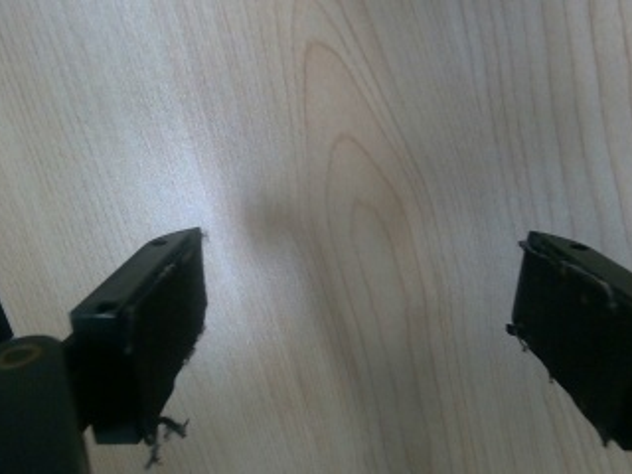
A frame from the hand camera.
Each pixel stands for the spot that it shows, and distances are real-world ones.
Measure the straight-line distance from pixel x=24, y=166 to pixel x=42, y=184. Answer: 0.8 centimeters
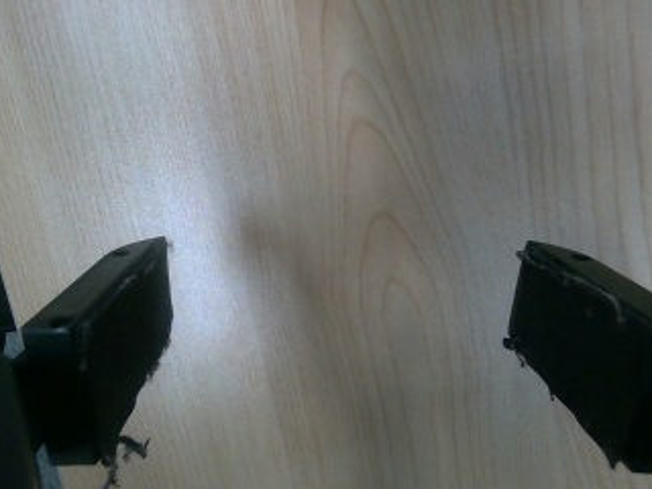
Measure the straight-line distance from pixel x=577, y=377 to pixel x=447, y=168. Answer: 7.7 centimeters
